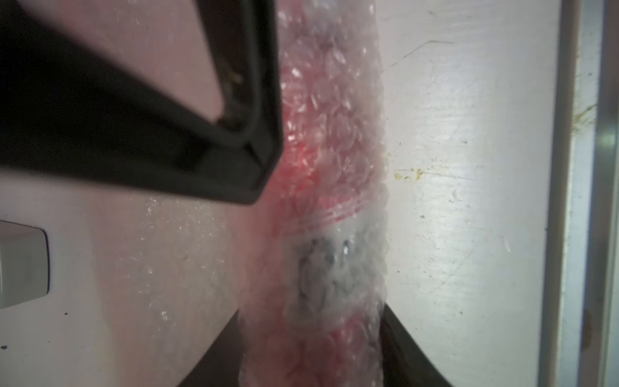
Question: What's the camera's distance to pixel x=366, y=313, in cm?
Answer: 7.2 cm

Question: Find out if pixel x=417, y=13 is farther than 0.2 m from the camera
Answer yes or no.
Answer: No

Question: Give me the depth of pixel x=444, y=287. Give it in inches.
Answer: 4.4 in

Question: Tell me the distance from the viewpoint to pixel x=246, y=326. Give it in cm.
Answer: 8.1 cm

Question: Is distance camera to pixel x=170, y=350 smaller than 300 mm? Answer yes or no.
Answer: Yes

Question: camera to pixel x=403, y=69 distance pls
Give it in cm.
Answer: 11.1 cm

